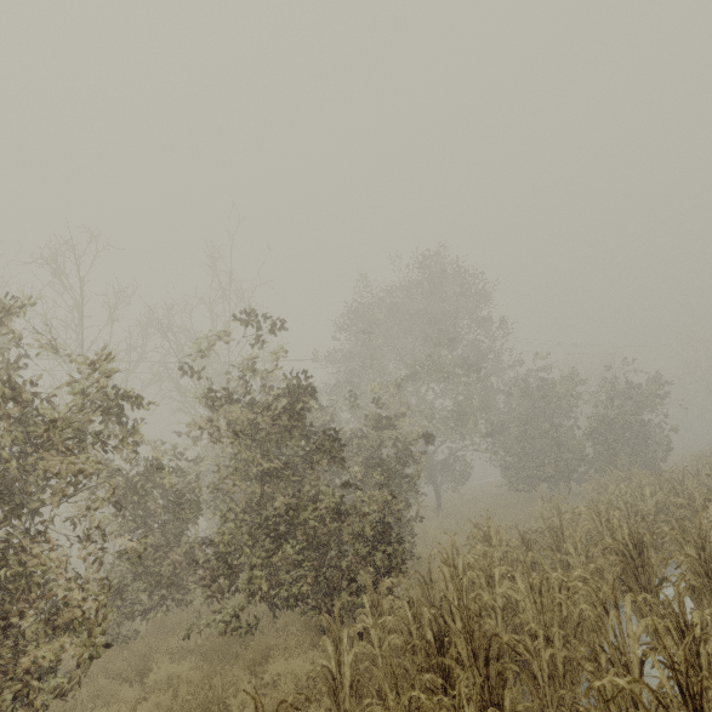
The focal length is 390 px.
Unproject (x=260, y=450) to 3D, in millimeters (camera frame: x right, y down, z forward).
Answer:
(-1815, 1799, 7265)

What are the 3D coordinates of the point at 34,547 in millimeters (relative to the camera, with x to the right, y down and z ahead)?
(-3997, 2390, 4689)

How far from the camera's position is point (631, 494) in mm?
10852

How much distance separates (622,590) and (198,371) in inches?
345

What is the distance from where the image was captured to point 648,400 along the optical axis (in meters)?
19.9

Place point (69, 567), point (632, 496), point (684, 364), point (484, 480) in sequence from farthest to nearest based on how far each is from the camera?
point (684, 364)
point (484, 480)
point (69, 567)
point (632, 496)

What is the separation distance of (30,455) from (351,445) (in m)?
8.62

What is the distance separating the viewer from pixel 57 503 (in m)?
4.44

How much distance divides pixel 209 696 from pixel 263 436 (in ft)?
12.4

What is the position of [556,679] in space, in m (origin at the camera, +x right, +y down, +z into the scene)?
(2.42, 3.93, 4.75)

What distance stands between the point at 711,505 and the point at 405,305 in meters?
13.2

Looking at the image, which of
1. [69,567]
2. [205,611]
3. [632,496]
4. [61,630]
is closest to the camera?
[61,630]

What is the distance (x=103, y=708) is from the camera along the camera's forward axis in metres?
5.62

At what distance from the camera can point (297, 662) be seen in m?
5.99

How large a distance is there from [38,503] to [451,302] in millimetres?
17543

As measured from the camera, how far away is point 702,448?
34.3 m

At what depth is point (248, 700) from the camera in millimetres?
5424

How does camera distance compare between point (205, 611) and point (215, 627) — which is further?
point (205, 611)

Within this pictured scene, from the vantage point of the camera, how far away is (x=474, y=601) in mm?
4813

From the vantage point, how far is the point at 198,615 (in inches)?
378

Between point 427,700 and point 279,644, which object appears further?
point 279,644

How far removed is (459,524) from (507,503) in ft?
15.2

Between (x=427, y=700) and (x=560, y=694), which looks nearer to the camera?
(x=427, y=700)
